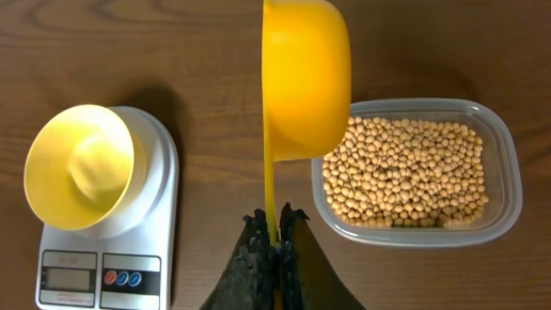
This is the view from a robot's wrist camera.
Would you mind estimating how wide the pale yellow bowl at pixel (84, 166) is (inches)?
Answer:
4.8
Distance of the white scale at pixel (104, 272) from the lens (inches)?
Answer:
14.1
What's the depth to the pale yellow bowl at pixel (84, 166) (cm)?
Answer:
37.3
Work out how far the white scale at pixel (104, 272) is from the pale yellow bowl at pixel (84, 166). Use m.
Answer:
0.113
